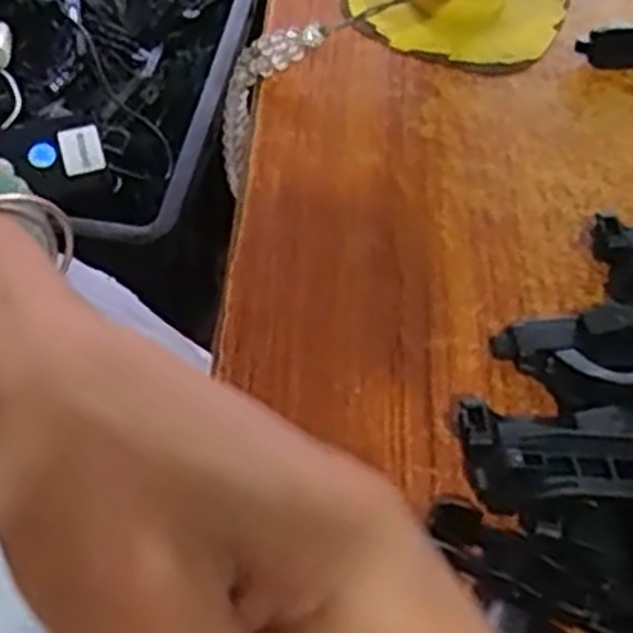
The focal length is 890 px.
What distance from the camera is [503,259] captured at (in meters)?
0.298

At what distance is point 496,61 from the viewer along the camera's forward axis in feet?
1.152

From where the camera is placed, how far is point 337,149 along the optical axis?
32.1cm

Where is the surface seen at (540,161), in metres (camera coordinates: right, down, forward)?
(0.082, -0.058, 0.325)

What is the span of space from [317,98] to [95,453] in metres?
0.221

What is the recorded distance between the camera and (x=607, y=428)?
24.5 cm

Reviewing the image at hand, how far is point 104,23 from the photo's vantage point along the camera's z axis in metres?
0.868

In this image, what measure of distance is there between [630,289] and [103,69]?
2.194ft

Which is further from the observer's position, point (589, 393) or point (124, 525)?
point (589, 393)

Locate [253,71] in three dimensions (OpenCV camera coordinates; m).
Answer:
(-0.025, -0.097, 0.341)

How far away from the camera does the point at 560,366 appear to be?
0.861ft

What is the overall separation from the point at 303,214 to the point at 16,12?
2.206 ft

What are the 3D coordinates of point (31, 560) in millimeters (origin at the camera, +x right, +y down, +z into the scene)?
(-46, 38, 148)

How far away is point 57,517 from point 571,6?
0.332 meters

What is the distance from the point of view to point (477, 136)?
0.328 meters

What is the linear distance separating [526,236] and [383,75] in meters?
0.091

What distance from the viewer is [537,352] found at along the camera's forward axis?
0.878 ft

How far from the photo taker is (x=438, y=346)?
0.277 metres

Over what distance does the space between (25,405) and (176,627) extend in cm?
4.5
